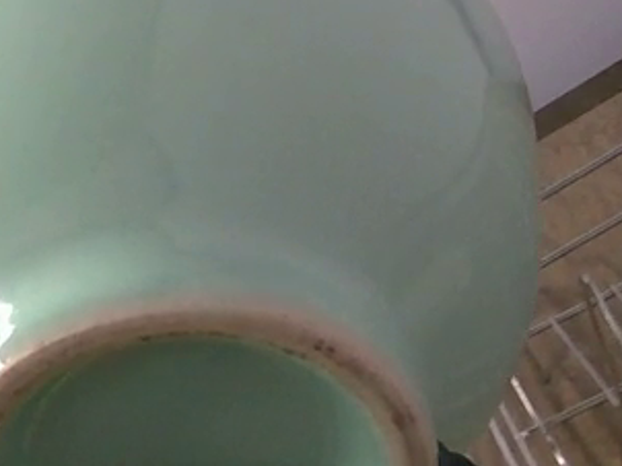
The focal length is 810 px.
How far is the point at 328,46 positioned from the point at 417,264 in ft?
0.086

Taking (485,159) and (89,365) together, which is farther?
(485,159)

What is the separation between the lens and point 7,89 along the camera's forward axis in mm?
84

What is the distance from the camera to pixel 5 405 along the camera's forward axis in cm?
7.4

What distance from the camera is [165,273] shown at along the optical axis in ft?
0.244

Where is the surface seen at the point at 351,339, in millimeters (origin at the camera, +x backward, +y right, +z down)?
(-78, 4, 10)

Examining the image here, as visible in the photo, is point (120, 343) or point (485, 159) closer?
point (120, 343)

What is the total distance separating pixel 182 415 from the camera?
8.5cm

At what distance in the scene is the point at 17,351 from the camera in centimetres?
7.2

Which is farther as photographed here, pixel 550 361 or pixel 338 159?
pixel 550 361

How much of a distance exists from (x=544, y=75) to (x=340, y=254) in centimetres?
65.4

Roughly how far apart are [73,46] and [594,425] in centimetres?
34.5

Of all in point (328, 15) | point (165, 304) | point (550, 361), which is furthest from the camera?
point (550, 361)

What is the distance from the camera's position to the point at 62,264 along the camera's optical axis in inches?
3.03

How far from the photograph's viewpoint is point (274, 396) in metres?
0.085

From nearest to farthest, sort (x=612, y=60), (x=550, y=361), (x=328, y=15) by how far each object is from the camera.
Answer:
1. (x=328, y=15)
2. (x=550, y=361)
3. (x=612, y=60)

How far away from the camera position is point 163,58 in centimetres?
8.5

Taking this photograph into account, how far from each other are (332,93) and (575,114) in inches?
22.90

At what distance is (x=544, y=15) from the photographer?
2.226ft

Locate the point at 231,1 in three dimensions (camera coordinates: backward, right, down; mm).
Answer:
(-90, -9, -26)

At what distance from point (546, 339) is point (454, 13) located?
36.1 centimetres

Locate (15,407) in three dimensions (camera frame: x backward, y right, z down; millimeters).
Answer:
(-75, -29, 17)

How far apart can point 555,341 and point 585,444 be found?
0.241 ft
